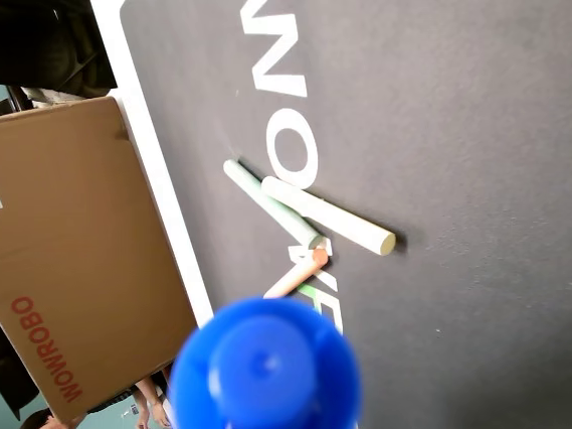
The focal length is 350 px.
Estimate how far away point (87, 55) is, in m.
1.416
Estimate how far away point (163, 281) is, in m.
0.530
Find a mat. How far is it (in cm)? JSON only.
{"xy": [493, 152], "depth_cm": 9.8}
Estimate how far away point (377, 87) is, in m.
0.119
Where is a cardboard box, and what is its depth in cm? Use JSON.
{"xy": [59, 252], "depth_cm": 44.1}
